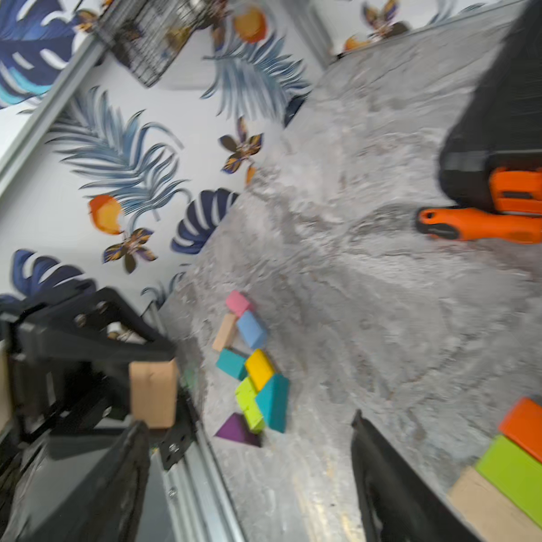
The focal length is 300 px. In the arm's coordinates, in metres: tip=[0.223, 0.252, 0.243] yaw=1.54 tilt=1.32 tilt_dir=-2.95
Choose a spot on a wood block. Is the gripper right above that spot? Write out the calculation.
Wood block: at (483, 505)
Where the gripper would land: (460, 522)
Error right in the image ≈ 0.021 m
Error up in the image ≈ 0.007 m
Image right, in the arm's axes = (cos(yaw), sin(yaw)) = (cos(1.54), sin(1.54)) = (0.031, 1.000)
Image up, in the arm's axes = (-sin(yaw), cos(yaw)) = (-1.000, 0.031)
Move = error right × image right + error up × image up = 0.021 × (0.031, 1.000) + 0.007 × (-1.000, 0.031) = (-0.006, 0.021) m
Target = tip + move = (0.223, 0.252) + (-0.006, 0.021) = (0.217, 0.273) m
Distance to move = √((-0.006)² + 0.021²) = 0.022 m
Lined up (within 0.02 m)? 0.022 ≥ 0.02, so no
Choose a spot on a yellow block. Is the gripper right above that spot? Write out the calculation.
Yellow block: at (260, 369)
Where the gripper would land: (460, 522)
Error right in the image ≈ -0.171 m
Error up in the image ≈ 0.159 m
Image right, in the arm's axes = (cos(yaw), sin(yaw)) = (cos(1.54), sin(1.54)) = (0.031, 1.000)
Image up, in the arm's axes = (-sin(yaw), cos(yaw)) = (-1.000, 0.031)
Move = error right × image right + error up × image up = -0.171 × (0.031, 1.000) + 0.159 × (-1.000, 0.031) = (-0.164, -0.166) m
Target = tip + move = (0.223, 0.252) + (-0.164, -0.166) = (0.059, 0.086) m
Distance to move = √((-0.164)² + (-0.166)²) = 0.233 m
Lined up (within 0.02 m)? 0.233 ≥ 0.02, so no
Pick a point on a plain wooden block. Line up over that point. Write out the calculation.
Plain wooden block: at (224, 339)
Where the gripper would land: (460, 522)
Error right in the image ≈ -0.247 m
Error up in the image ≈ 0.231 m
Image right, in the arm's axes = (cos(yaw), sin(yaw)) = (cos(1.54), sin(1.54)) = (0.031, 1.000)
Image up, in the arm's axes = (-sin(yaw), cos(yaw)) = (-1.000, 0.031)
Move = error right × image right + error up × image up = -0.247 × (0.031, 1.000) + 0.231 × (-1.000, 0.031) = (-0.239, -0.240) m
Target = tip + move = (0.223, 0.252) + (-0.239, -0.240) = (-0.016, 0.012) m
Distance to move = √((-0.239)² + (-0.240)²) = 0.339 m
Lined up to begin with (within 0.02 m)? 0.339 ≥ 0.02, so no
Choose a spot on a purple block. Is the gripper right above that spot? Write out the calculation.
Purple block: at (233, 432)
Where the gripper would land: (460, 522)
Error right in the image ≈ -0.207 m
Error up in the image ≈ 0.092 m
Image right, in the arm's axes = (cos(yaw), sin(yaw)) = (cos(1.54), sin(1.54)) = (0.031, 1.000)
Image up, in the arm's axes = (-sin(yaw), cos(yaw)) = (-1.000, 0.031)
Move = error right × image right + error up × image up = -0.207 × (0.031, 1.000) + 0.092 × (-1.000, 0.031) = (-0.098, -0.204) m
Target = tip + move = (0.223, 0.252) + (-0.098, -0.204) = (0.125, 0.048) m
Distance to move = √((-0.098)² + (-0.204)²) = 0.226 m
Lined up (within 0.02 m)? 0.226 ≥ 0.02, so no
